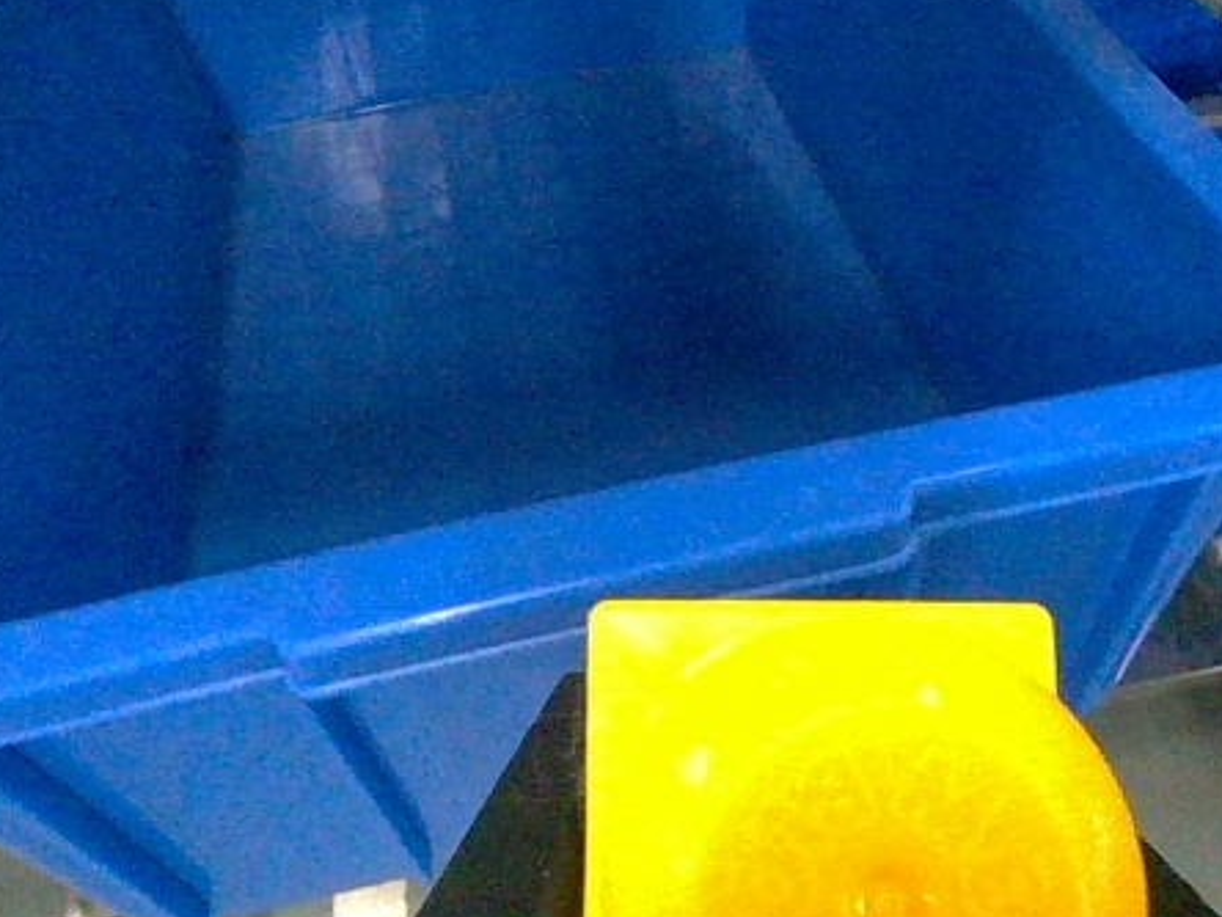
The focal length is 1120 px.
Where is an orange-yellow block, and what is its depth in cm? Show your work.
Pixel: (865, 860)
Edge pixels: (587, 855), (1138, 855)
Size in the image = 1138 − 587 = 551 px
Actual size ≈ 3.2 cm
Depth = focal length × actual size ÷ size in the image = 1120 × 3.2 ÷ 551 = 6.5 cm
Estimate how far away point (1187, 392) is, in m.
0.223
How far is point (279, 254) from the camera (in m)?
0.556
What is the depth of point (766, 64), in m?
0.612
